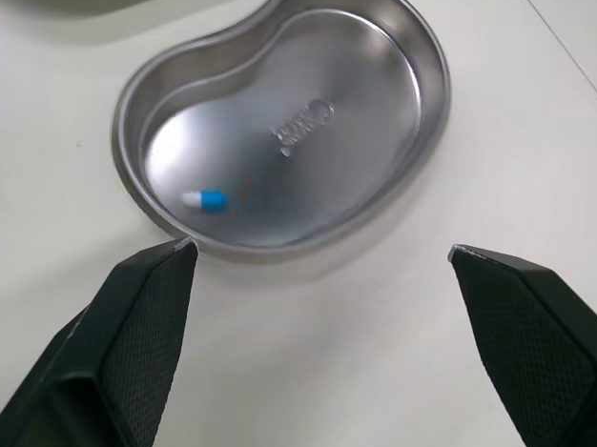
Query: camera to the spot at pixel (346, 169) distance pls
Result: Around 19.5 centimetres.
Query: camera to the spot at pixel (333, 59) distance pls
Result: Around 21.0 centimetres.
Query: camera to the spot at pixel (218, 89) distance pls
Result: Around 19.1 centimetres.
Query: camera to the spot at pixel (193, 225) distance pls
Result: Around 16.9 centimetres.
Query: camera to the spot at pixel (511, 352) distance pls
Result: Around 7.4 centimetres.
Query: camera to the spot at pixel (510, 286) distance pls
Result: Around 7.4 centimetres.
